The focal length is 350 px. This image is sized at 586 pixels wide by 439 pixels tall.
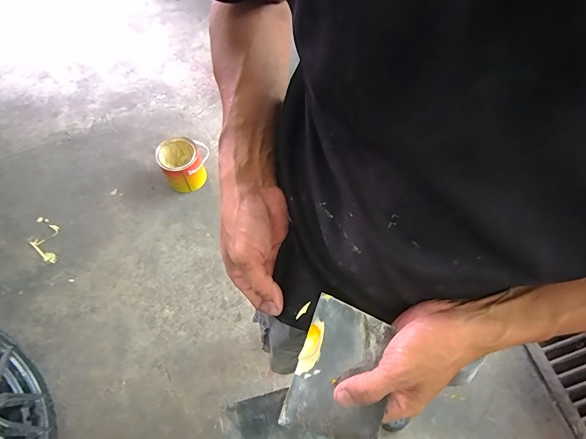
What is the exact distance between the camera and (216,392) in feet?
3.788

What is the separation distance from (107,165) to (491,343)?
158.8 cm

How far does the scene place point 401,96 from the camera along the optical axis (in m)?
0.201

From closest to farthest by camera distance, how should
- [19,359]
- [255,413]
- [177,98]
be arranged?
[255,413]
[19,359]
[177,98]

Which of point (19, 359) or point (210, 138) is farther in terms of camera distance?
point (210, 138)

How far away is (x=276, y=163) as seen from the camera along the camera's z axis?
38.0cm

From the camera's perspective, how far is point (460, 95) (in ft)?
0.598

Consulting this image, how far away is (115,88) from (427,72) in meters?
1.876

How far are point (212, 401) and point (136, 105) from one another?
1.341m

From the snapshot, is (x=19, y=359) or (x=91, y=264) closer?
(x=19, y=359)

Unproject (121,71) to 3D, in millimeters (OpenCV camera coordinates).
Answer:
(-826, -714, 1761)

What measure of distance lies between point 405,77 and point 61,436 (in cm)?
141.0

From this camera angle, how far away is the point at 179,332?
4.063ft

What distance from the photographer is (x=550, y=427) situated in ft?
3.718

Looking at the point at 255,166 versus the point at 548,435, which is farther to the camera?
the point at 548,435

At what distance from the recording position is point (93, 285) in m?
1.295

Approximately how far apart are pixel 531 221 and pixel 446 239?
2.22 inches

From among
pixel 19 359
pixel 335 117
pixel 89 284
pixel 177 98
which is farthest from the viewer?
pixel 177 98

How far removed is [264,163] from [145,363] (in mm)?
1091

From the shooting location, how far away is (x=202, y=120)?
1678mm

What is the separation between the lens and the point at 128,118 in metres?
1.657

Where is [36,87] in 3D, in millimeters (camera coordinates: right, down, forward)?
(-1221, -624, 1743)

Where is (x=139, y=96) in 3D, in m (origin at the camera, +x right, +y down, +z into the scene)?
(-0.721, -0.578, 1.712)
